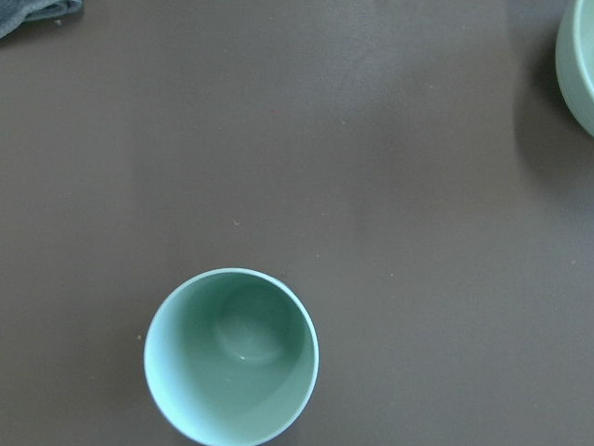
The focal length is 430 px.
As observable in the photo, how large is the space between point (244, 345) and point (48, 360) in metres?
0.126

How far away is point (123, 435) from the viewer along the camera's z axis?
0.274m

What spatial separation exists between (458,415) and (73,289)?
25.2cm

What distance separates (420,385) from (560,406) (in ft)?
0.282

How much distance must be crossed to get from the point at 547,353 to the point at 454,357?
0.057 m

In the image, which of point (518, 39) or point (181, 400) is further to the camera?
point (518, 39)

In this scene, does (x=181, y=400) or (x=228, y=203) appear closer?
(x=181, y=400)

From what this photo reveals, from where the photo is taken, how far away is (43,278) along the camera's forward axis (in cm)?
27.7

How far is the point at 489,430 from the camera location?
26.5 centimetres

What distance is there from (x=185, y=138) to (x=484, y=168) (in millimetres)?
188

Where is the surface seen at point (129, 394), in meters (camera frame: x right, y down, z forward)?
(-0.106, 0.108, 0.274)

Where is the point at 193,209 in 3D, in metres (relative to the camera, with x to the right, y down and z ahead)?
(-0.066, -0.009, 0.275)

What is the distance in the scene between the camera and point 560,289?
265 mm

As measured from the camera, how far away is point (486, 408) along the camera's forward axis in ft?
0.870

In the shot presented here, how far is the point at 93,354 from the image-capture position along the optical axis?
27.5cm

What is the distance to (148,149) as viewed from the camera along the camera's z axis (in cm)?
27.7

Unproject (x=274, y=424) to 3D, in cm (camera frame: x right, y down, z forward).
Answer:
(-1.0, 8.8, 19.0)

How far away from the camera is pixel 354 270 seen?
270mm

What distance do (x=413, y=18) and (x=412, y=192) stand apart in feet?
0.360

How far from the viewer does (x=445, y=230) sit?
0.269 meters
